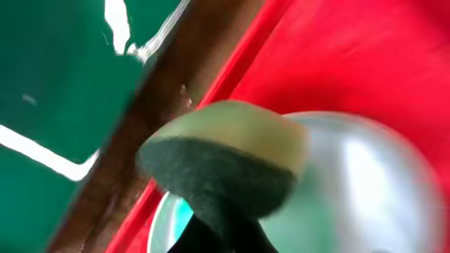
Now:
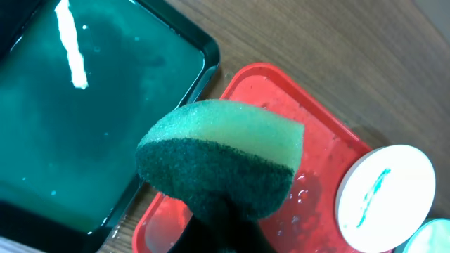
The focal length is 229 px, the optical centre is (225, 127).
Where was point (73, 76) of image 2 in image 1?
out of view
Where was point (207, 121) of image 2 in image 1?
moved
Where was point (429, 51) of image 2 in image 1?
out of view
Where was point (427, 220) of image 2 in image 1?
out of view
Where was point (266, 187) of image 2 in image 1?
on the gripper
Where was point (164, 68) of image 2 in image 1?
out of view
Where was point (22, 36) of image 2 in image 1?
out of view
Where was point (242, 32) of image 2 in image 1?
out of view
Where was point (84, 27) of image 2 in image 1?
out of view
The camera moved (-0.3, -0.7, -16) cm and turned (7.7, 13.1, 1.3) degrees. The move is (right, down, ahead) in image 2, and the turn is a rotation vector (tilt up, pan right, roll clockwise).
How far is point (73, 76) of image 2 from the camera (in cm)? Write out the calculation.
Same point in image 1: out of view, so can't triangulate
Depth ≈ 24.2 cm
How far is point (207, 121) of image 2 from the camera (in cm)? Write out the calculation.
Same point in image 1: it moved, so can't triangulate
Depth ≈ 7.7 cm
